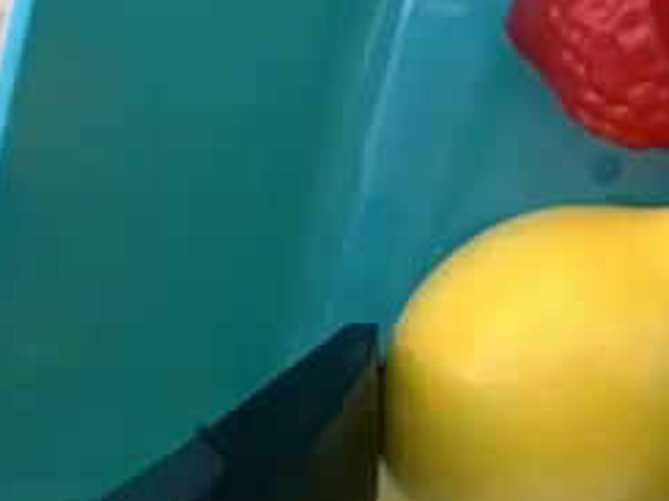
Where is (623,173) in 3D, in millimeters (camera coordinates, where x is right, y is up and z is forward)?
(40, 11, 119)

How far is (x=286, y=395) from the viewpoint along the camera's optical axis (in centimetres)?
8.6

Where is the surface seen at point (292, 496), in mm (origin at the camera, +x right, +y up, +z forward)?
(-3, -19, 69)

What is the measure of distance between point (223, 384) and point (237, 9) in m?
0.057

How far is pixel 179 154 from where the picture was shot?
12.4cm

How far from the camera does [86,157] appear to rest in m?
0.115

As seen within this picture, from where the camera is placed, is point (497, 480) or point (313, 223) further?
point (313, 223)

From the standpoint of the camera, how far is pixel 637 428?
0.089m

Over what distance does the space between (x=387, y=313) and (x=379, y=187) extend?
0.019 metres

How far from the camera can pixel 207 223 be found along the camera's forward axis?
130 mm

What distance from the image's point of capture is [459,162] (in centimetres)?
12.9

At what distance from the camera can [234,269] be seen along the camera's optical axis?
136 mm

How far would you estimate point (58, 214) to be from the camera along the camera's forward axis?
114 mm

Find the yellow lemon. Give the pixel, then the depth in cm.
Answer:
[555,425], 9.0 cm

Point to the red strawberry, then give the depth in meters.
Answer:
(653, 12), 0.102 meters

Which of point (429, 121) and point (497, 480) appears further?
point (429, 121)

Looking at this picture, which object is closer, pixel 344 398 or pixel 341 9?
pixel 344 398
